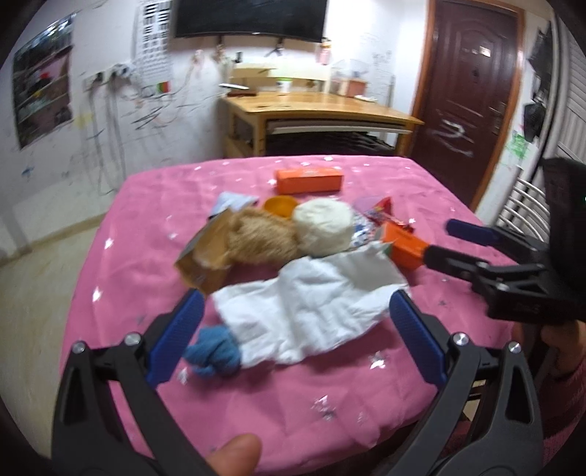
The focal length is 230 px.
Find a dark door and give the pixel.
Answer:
(473, 88)

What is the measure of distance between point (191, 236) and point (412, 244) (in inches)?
8.64

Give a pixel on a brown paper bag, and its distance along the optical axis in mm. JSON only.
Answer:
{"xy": [205, 256], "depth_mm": 162}

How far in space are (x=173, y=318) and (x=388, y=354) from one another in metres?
0.14

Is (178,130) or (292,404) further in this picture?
(178,130)

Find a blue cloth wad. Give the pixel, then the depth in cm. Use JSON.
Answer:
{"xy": [214, 353], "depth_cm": 10.8}

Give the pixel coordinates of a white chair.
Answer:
(524, 198)

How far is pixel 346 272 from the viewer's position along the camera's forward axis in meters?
0.16

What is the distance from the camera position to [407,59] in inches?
55.73

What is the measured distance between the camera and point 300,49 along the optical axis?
1.19 meters

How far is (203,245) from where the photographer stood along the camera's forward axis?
16.4 cm

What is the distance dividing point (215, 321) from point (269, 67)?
1.45 meters

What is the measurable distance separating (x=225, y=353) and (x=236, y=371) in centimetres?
2.4

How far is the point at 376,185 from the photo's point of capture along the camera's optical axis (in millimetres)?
341

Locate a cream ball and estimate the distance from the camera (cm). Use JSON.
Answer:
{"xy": [324, 227], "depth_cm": 17.3}

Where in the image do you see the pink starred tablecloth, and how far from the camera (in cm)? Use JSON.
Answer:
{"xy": [139, 227], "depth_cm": 21.6}

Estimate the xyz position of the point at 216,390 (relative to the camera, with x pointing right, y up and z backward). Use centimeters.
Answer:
(-5.1, -10.2, -11.1)

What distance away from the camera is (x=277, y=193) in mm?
290

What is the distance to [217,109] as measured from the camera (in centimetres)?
123.3

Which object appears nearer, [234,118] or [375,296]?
[375,296]

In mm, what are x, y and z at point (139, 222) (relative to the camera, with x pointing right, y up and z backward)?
(-187, 11, -223)

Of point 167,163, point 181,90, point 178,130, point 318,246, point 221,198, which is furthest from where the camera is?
point 167,163

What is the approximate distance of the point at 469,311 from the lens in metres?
0.17
